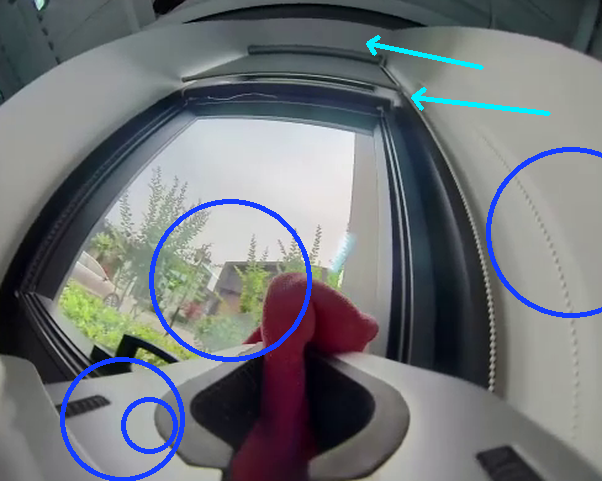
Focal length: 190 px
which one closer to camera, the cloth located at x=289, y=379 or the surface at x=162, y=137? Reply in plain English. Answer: The cloth located at x=289, y=379, I think.
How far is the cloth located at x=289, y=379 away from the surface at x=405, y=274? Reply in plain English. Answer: I'd say 19.1 centimetres.
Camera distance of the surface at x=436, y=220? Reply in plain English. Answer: The depth is 21.8 centimetres.
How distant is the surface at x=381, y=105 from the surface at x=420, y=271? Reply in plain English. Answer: About 50.7 centimetres, straight-line.
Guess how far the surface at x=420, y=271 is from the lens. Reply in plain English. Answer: Roughly 19.7 centimetres from the viewpoint.
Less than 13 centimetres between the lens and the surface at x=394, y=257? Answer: Nope
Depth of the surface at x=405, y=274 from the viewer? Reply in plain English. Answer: Roughly 21.3 centimetres from the viewpoint.
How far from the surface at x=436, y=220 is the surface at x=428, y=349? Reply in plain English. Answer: approx 15.8 centimetres
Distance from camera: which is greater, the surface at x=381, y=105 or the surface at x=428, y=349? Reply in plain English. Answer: The surface at x=381, y=105, it's more distant.
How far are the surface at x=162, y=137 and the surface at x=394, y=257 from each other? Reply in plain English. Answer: approx 70.1 centimetres
